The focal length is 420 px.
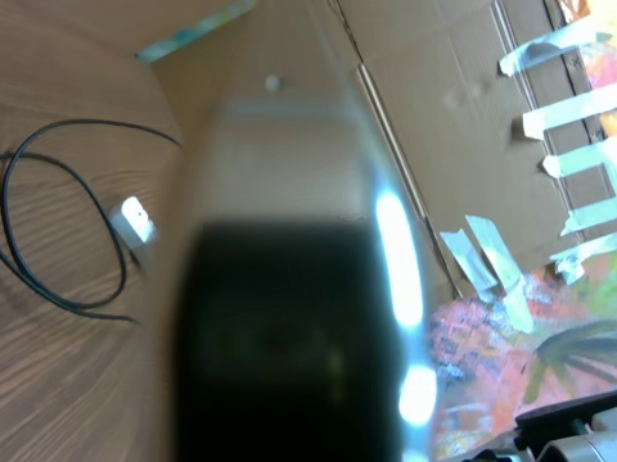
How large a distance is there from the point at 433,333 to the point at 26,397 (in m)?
0.951

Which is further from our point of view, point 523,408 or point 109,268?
point 523,408

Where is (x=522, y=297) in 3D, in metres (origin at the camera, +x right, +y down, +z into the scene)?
(0.531, 0.165, 1.061)

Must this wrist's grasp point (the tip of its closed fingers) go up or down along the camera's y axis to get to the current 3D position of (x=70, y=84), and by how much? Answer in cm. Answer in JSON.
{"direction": "up", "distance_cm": 24.5}

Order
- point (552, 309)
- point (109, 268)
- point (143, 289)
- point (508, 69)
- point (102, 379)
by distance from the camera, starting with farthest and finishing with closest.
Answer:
point (552, 309) > point (508, 69) > point (143, 289) > point (109, 268) > point (102, 379)

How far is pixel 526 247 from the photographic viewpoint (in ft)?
3.386

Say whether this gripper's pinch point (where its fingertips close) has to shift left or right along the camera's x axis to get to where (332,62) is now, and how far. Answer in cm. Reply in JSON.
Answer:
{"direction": "right", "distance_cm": 5.9}

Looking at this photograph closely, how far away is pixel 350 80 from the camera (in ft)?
3.139

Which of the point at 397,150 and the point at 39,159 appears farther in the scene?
the point at 397,150

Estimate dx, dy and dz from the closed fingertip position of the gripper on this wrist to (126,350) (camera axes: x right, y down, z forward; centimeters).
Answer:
(-20.1, 10.3, 36.7)

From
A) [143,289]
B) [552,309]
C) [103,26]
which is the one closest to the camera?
[143,289]

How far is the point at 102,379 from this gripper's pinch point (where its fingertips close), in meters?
0.390

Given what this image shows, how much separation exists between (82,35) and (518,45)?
87.7 centimetres

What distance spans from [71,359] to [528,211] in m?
0.990

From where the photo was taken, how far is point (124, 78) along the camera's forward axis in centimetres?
77.1

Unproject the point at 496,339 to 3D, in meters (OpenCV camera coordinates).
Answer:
(0.480, 0.278, 1.088)

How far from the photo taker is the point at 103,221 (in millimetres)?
520

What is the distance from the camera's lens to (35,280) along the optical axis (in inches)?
14.63

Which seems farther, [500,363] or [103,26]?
[500,363]

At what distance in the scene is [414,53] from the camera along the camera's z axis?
94.0 centimetres

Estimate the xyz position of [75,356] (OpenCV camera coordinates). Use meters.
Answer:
(-0.224, 0.120, 0.386)

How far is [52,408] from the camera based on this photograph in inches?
13.35

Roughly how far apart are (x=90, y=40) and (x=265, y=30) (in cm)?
39.1

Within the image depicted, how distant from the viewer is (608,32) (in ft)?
3.029

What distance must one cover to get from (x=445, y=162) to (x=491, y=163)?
105 mm

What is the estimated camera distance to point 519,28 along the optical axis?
922 mm

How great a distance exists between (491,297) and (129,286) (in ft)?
2.885
